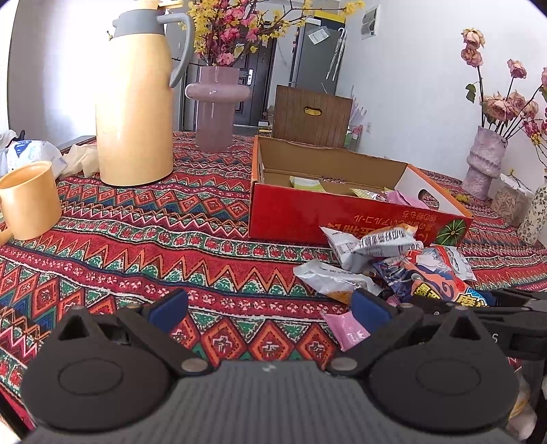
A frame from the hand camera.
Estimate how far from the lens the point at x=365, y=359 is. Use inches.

I'd say 2.4in.

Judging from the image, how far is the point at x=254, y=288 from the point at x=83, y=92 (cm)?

The distance is about 309.9cm.

